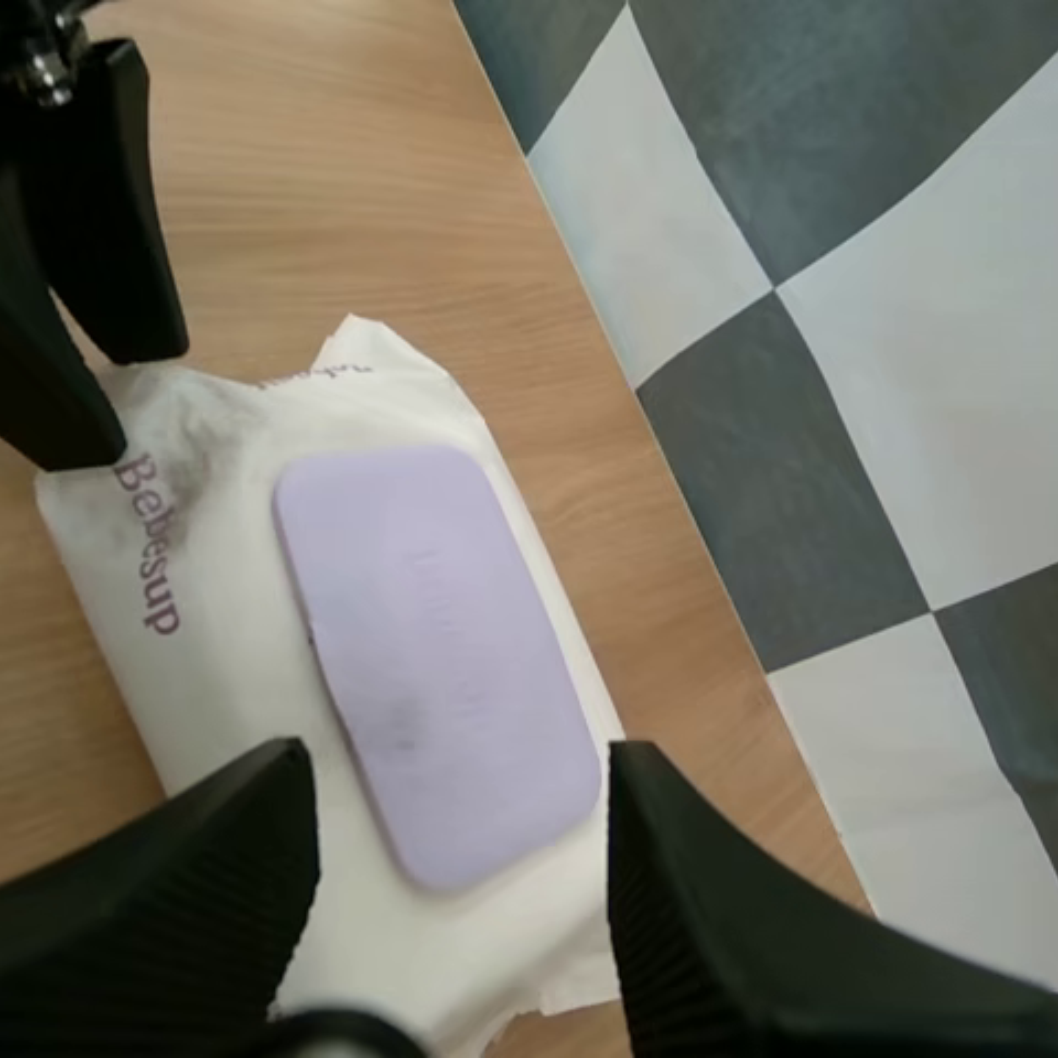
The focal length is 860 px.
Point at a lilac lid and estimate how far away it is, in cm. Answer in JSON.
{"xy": [437, 662], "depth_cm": 20.9}
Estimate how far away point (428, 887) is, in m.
0.20
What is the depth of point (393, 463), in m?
0.23
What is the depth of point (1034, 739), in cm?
32.1
